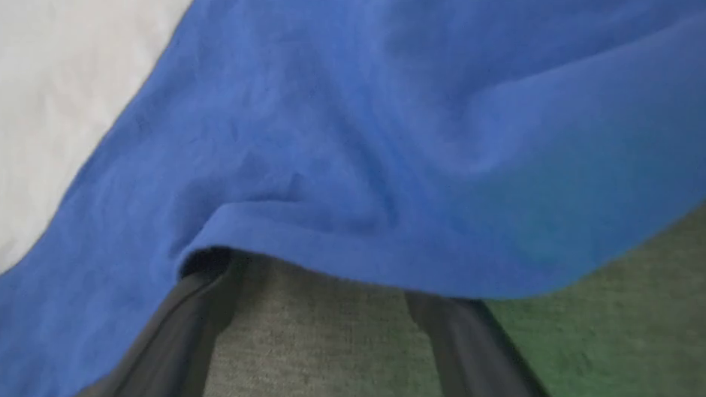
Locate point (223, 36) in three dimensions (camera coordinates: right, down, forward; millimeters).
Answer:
(-38, -48, 104)

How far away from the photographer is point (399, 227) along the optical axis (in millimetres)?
88

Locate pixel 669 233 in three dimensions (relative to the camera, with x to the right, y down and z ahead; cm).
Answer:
(6.5, 0.7, 7.9)

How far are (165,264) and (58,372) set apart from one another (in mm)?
50

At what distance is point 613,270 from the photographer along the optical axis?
3.18 inches

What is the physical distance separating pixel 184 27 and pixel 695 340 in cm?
14.7

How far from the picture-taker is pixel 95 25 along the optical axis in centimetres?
11.9

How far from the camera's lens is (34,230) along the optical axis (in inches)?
4.43

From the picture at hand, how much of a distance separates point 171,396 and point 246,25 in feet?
0.307

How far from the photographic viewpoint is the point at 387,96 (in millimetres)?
85

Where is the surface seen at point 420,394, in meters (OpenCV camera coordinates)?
(0.015, 0.044, 0.088)

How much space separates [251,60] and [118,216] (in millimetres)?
60

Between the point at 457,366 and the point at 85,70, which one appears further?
the point at 85,70

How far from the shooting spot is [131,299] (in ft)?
0.326

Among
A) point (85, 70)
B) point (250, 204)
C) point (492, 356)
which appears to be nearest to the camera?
point (492, 356)

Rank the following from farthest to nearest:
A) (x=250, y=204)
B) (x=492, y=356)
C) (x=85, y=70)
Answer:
(x=85, y=70)
(x=250, y=204)
(x=492, y=356)

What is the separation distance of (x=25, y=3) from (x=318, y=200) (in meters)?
0.155

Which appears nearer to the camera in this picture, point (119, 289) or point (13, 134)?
point (119, 289)

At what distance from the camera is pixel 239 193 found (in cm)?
9.6

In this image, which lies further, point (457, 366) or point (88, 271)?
point (88, 271)

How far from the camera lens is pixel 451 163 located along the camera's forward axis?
0.259 feet

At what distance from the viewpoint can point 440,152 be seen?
8.0 cm
